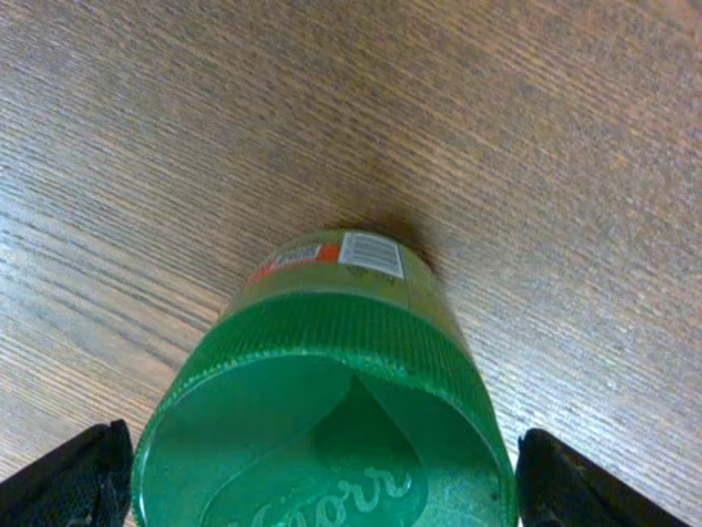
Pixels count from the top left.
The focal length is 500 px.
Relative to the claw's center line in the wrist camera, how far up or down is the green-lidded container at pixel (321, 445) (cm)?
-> 1.5 centimetres up
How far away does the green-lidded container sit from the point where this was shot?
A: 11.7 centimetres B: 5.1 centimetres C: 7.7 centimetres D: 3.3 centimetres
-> C
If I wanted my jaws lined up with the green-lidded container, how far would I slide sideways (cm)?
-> 0.2 centimetres to the right
